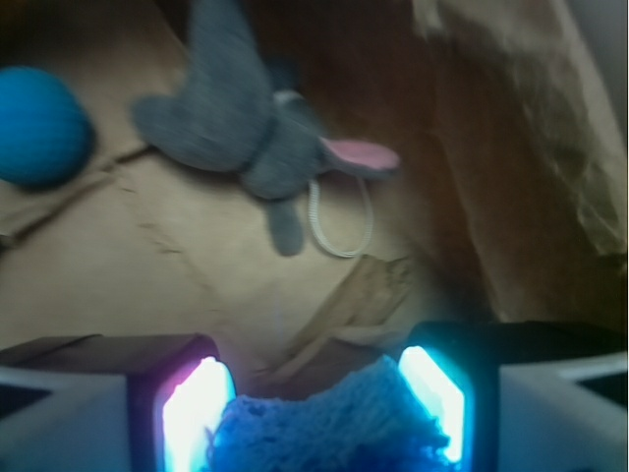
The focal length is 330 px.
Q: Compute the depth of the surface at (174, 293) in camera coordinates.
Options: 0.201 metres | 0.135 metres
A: 0.135 metres
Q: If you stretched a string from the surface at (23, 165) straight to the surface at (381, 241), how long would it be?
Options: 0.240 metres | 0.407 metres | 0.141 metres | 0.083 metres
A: 0.141 metres
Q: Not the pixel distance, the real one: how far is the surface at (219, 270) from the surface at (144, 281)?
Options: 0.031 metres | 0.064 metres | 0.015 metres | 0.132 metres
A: 0.031 metres
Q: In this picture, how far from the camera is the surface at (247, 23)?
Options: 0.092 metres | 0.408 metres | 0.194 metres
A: 0.092 metres
